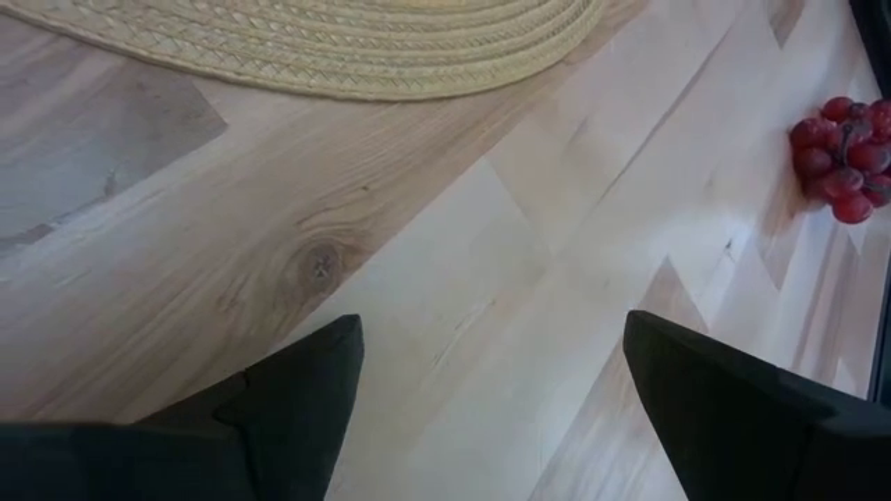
- the dark red fruit at pixel (852, 209) side relative to gripper (left/right): right
